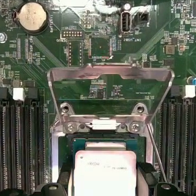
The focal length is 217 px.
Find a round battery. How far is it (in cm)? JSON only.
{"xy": [34, 15], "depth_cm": 15.3}
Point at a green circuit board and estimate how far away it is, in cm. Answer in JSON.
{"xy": [83, 42], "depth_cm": 16.0}
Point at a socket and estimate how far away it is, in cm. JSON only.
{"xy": [63, 151], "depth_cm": 16.2}
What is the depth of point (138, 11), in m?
0.159
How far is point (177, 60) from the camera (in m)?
0.162
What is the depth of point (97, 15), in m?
0.160
